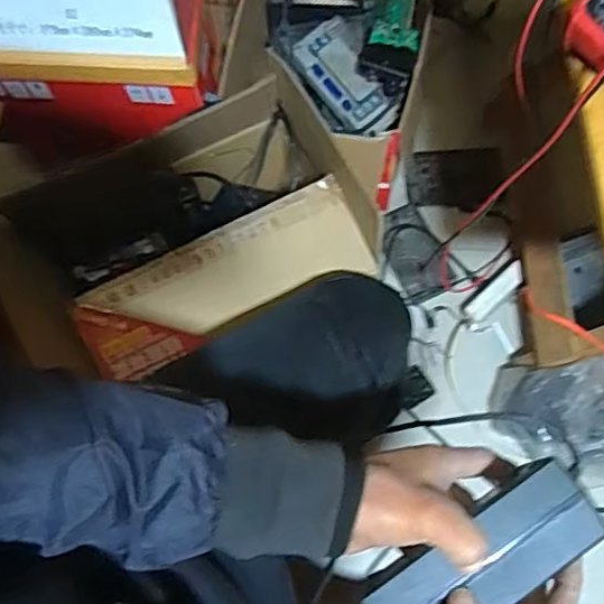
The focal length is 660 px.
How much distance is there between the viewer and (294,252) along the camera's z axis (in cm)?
71.5

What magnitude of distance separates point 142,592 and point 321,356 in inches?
9.73

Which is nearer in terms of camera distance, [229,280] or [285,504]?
[285,504]

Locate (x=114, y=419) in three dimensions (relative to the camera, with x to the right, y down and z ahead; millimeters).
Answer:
(-99, 64, 364)

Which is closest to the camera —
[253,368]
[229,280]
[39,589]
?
[39,589]

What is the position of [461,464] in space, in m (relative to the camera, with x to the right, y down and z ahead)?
(0.104, 0.106, 0.419)

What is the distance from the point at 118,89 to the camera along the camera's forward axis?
89.7 centimetres

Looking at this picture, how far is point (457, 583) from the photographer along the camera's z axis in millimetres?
375

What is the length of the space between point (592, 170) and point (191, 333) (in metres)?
0.423

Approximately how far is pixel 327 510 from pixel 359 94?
71.0cm

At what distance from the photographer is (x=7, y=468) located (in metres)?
0.341

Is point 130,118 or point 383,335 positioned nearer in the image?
point 383,335

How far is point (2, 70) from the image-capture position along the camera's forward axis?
882 mm

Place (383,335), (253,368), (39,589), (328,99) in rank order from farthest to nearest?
(328,99)
(383,335)
(253,368)
(39,589)

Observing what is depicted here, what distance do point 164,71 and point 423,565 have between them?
685 mm

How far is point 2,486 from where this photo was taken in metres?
0.340

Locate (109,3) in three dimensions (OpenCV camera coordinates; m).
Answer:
(-0.225, -0.351, 0.850)

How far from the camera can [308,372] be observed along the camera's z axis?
58.1 cm

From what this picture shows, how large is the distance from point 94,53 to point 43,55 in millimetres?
61

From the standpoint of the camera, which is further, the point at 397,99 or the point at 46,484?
the point at 397,99

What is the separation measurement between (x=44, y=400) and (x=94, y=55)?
24.53 inches

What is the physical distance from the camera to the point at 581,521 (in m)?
0.376

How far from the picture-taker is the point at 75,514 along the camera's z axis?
1.155ft
